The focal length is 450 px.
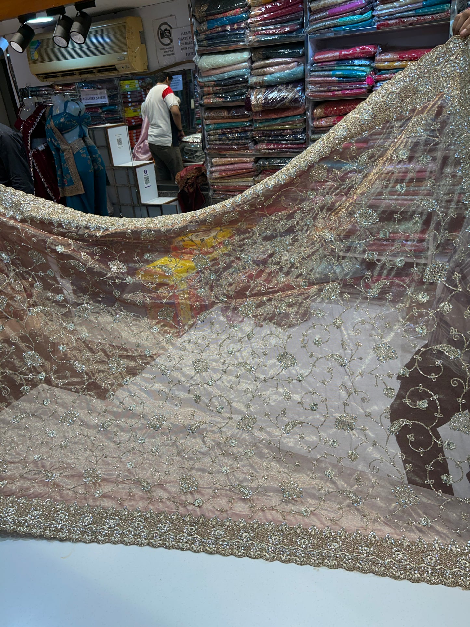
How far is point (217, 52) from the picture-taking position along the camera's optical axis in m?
3.16

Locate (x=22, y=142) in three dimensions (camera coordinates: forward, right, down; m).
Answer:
(3.00, -1.43, -1.15)

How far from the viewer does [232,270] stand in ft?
4.42

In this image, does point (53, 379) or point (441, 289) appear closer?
point (441, 289)

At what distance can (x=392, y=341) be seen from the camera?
123cm

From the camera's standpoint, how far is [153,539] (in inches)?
51.6

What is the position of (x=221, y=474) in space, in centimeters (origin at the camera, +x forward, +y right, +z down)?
(140, -4, 51)

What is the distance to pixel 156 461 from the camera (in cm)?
145

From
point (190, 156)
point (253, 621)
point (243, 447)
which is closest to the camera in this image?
point (253, 621)

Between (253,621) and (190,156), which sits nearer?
(253,621)

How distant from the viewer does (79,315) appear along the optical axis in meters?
1.48

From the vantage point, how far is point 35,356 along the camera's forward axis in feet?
5.07

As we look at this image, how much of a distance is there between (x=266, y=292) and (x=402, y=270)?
15.1 inches

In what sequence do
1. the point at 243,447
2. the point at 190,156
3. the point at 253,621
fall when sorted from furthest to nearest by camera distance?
1. the point at 190,156
2. the point at 243,447
3. the point at 253,621

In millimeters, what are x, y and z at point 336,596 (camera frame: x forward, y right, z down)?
(1142, 259, 726)

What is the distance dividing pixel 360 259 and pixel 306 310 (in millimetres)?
205

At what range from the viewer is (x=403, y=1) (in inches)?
94.4

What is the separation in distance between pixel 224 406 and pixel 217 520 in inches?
13.1

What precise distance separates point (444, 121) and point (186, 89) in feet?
8.79

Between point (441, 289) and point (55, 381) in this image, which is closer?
point (441, 289)

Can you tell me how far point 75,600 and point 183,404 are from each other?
599 mm

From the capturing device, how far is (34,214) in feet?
4.61

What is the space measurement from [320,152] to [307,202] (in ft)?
0.45
